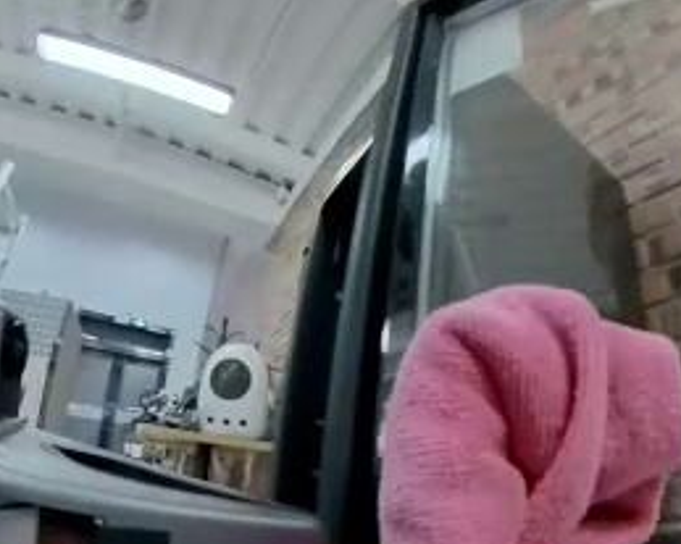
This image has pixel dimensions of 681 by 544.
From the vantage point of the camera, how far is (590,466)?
2.55 inches

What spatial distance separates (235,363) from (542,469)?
5.773ft

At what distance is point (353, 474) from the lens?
0.180m

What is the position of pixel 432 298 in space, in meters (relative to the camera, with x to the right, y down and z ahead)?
(0.053, 0.014, 0.229)

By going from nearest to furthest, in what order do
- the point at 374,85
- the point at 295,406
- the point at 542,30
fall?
the point at 542,30 < the point at 295,406 < the point at 374,85

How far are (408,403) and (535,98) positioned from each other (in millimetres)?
267

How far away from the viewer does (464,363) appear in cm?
8.0

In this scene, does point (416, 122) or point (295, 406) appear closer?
point (416, 122)

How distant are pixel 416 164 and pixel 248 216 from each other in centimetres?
317.7

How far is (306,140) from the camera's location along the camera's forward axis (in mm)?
3097

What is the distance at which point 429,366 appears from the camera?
0.083 meters

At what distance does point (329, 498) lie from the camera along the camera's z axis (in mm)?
178

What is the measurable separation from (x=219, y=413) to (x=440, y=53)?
1.625 metres

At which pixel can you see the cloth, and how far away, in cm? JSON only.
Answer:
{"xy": [514, 492], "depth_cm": 6.5}

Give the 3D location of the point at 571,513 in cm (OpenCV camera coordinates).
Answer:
(4.7, 5.0, 6.3)

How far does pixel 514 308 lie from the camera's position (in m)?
0.088

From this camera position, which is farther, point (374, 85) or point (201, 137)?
point (201, 137)

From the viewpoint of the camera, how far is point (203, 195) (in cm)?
323.6
